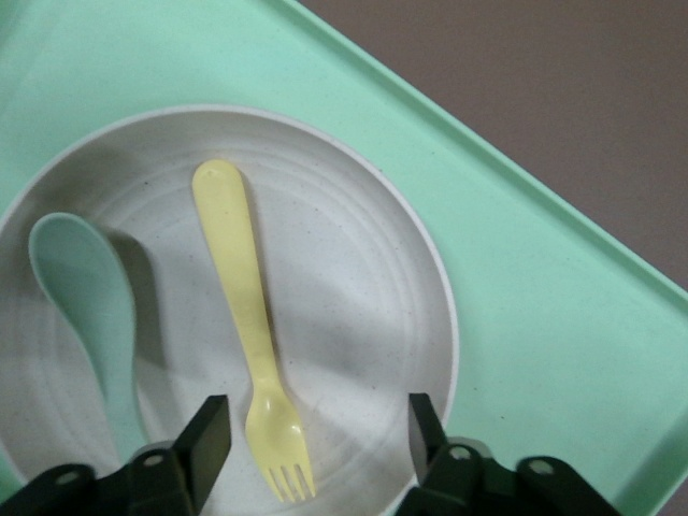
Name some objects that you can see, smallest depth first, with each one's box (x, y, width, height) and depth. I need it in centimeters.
green spoon: [29, 213, 119, 249]; 16.5 cm
yellow fork: [192, 160, 124, 341]; 19.1 cm
white plate: [0, 106, 458, 410]; 19.2 cm
mint green tray: [0, 0, 688, 516]; 19.7 cm

